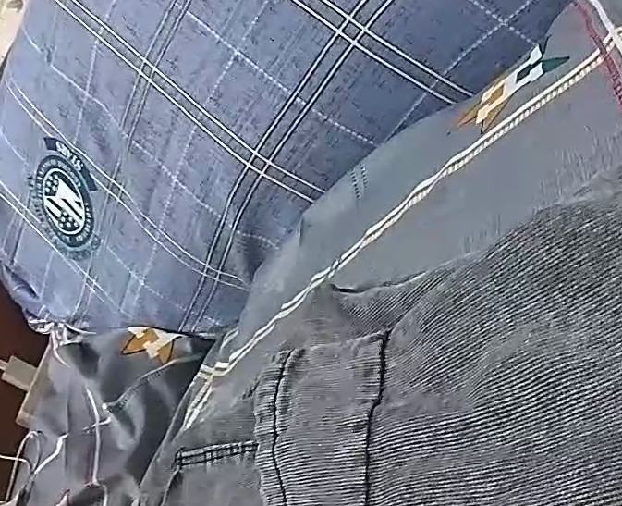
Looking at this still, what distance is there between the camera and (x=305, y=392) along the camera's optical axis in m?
0.231

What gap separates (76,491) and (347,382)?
0.414 m

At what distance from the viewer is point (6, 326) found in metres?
0.814

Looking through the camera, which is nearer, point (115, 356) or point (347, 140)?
point (347, 140)

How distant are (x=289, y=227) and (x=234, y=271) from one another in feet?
0.294

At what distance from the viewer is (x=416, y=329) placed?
0.674ft

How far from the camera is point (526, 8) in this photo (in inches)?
14.47

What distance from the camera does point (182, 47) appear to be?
48.1cm

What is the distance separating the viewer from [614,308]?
0.456 feet

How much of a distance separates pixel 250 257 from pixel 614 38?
400 mm

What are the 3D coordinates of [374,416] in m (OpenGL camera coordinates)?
(0.023, -0.059, -0.201)

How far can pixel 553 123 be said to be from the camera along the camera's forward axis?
0.256 meters

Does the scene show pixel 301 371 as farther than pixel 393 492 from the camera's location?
Yes

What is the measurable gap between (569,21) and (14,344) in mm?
838

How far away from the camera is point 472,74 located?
0.410 metres

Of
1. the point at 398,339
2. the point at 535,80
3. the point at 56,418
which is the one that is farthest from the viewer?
the point at 56,418

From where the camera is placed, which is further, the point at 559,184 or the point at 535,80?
the point at 535,80

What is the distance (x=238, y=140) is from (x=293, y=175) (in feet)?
0.193

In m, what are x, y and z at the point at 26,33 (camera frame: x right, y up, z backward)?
(-0.322, 0.270, -0.564)

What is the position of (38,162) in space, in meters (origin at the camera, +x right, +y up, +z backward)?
(-0.327, 0.127, -0.634)

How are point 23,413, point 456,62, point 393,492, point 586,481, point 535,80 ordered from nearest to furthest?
1. point 586,481
2. point 393,492
3. point 535,80
4. point 456,62
5. point 23,413

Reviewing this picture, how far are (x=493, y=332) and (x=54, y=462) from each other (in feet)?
1.733

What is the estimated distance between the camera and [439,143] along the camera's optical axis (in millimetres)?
368
